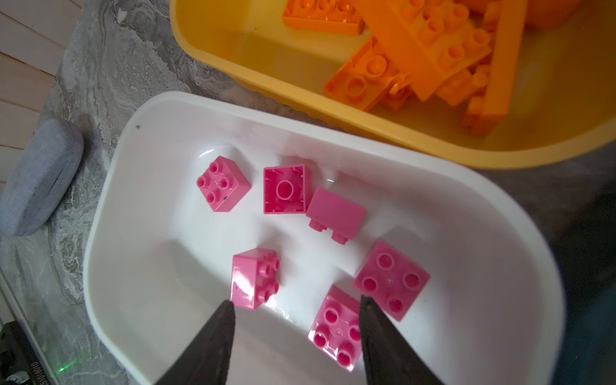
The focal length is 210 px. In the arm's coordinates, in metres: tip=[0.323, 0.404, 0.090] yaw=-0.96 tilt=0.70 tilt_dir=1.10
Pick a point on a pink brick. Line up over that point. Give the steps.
Pink brick: pixel (334, 332)
Going straight down, the gripper lands at: (324, 275)
Gap right in the picture ≈ 0.010 m
Gap up in the picture ≈ -0.028 m
Picture right, in the arm's axes = (cos(yaw), sin(yaw)) = (cos(-0.96), sin(-0.96)) = (0.574, -0.819)
Picture up, in the arm's axes = (-sin(yaw), cos(yaw)) = (0.819, 0.574)
Move = gap right * picture right + gap up * picture up = 0.010 * (0.574, -0.819) + (-0.028) * (0.819, 0.574) = (-0.017, -0.024) m
Goal = tip + move = (0.323, 0.404) + (-0.017, -0.024) = (0.306, 0.380) m
Distance to move = sqrt((-0.017)^2 + (-0.024)^2) = 0.029 m
Already lined up (within 0.02 m)? 0.029 >= 0.02, so no
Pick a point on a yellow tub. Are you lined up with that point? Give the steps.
Yellow tub: pixel (234, 34)
Going straight down, the gripper lands at: (324, 275)
Gap right in the picture ≈ -0.074 m
Gap up in the picture ≈ 0.193 m
Picture right, in the arm's axes = (cos(yaw), sin(yaw)) = (cos(-0.96), sin(-0.96)) = (0.574, -0.819)
Picture up, in the arm's axes = (-sin(yaw), cos(yaw)) = (0.819, 0.574)
Move = gap right * picture right + gap up * picture up = -0.074 * (0.574, -0.819) + 0.193 * (0.819, 0.574) = (0.116, 0.171) m
Goal = tip + move = (0.323, 0.404) + (0.116, 0.171) = (0.439, 0.575) m
Distance to move = sqrt(0.116^2 + 0.171^2) = 0.207 m
Lined up (within 0.02 m)? 0.207 >= 0.02, so no
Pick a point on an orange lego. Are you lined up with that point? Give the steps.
Orange lego: pixel (332, 16)
Going straight down, the gripper lands at: (324, 275)
Gap right in the picture ≈ 0.014 m
Gap up in the picture ≈ 0.181 m
Picture right, in the arm's axes = (cos(yaw), sin(yaw)) = (cos(-0.96), sin(-0.96)) = (0.574, -0.819)
Picture up, in the arm's axes = (-sin(yaw), cos(yaw)) = (0.819, 0.574)
Move = gap right * picture right + gap up * picture up = 0.014 * (0.574, -0.819) + 0.181 * (0.819, 0.574) = (0.156, 0.092) m
Goal = tip + move = (0.323, 0.404) + (0.156, 0.092) = (0.479, 0.496) m
Distance to move = sqrt(0.156^2 + 0.092^2) = 0.181 m
Lined up (within 0.02 m)? 0.181 >= 0.02, so no
